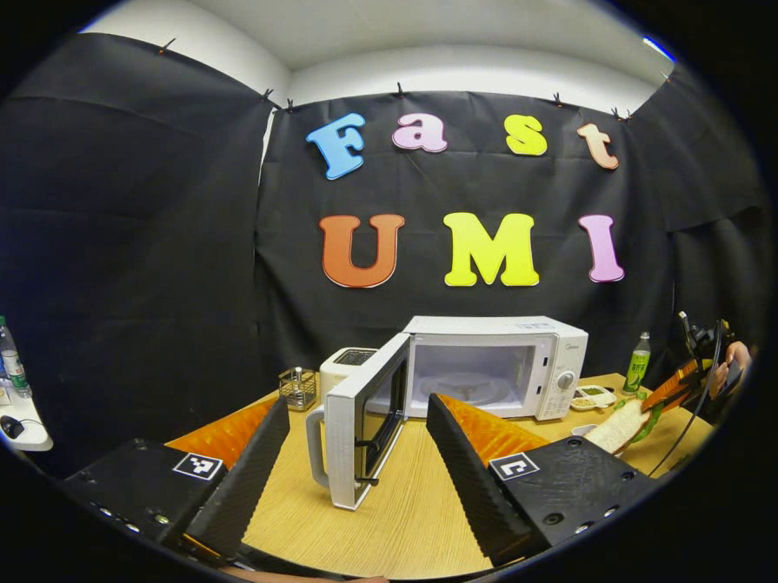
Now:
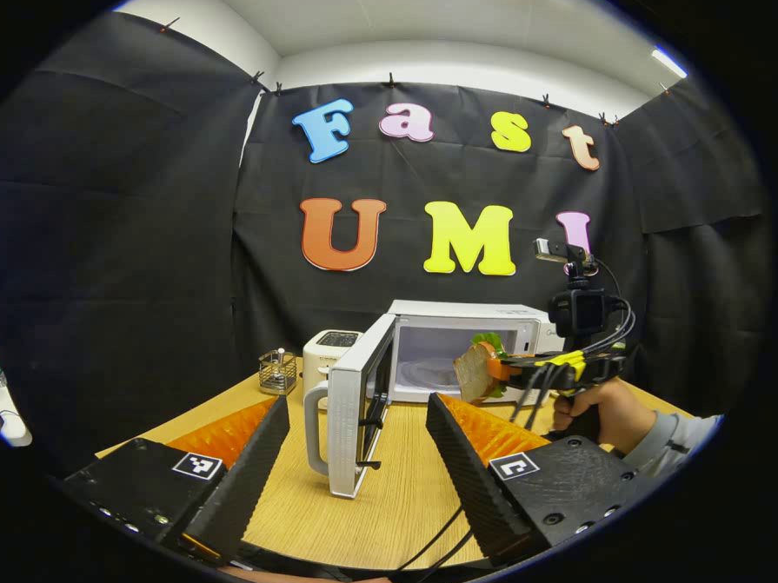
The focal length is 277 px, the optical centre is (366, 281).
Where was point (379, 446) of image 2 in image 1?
[389, 461]
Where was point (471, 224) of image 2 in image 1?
[491, 234]
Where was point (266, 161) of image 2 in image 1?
[283, 180]
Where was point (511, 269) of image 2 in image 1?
[534, 279]
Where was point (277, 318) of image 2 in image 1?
[302, 336]
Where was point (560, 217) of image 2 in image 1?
[582, 221]
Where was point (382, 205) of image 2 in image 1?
[400, 219]
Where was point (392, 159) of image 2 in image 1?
[408, 172]
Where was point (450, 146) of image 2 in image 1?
[465, 154]
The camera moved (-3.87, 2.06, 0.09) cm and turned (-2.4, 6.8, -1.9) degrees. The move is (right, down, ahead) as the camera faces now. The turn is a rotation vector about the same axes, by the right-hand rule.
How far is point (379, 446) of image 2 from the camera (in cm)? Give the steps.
Same point in image 1: (389, 461)
Lens distortion: too large to triangulate
Estimated depth ≈ 38.5 cm
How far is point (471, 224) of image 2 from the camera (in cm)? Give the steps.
Same point in image 1: (491, 234)
Lens distortion: too large to triangulate
Estimated depth ≈ 93.9 cm
